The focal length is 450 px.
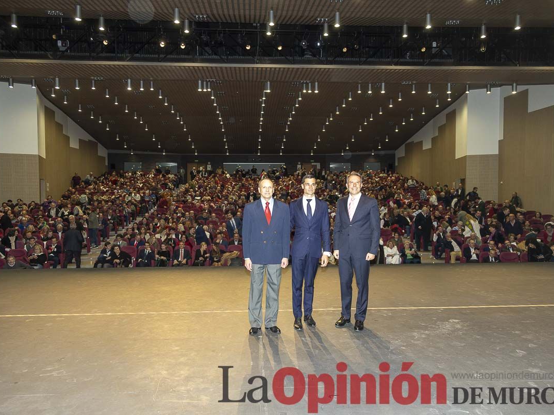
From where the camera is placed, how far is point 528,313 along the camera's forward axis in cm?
464

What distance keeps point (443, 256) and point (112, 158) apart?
1276 inches

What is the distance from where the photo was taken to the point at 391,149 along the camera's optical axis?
1472 inches

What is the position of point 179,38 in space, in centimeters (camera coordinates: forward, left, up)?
(1418, 306, 531)

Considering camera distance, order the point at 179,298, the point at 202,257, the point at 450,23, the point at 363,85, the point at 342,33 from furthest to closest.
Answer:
the point at 363,85
the point at 342,33
the point at 450,23
the point at 202,257
the point at 179,298

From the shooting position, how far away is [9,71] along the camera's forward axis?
1447 cm

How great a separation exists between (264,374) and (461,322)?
2199 mm

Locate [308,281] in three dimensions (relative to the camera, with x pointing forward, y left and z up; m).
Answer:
(4.41, -0.31, -0.73)

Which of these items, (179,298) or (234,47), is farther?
(234,47)

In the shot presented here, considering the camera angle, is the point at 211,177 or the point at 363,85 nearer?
the point at 363,85

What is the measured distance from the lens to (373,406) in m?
2.78

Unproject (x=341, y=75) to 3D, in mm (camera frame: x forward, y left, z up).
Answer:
(15317, -2194, 4473)

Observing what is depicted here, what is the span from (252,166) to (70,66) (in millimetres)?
32397

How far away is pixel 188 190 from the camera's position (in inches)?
844

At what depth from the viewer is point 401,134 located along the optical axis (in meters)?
31.5

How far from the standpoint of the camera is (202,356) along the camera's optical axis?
11.6 ft

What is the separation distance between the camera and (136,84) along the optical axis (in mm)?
18887

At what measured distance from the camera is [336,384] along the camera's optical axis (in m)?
3.05

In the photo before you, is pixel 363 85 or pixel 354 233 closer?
pixel 354 233

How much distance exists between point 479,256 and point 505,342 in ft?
17.7

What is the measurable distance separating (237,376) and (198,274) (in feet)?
12.4

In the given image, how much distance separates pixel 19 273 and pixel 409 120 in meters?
24.1

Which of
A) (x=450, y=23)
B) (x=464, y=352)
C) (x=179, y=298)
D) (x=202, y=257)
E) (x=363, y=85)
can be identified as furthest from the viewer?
(x=363, y=85)
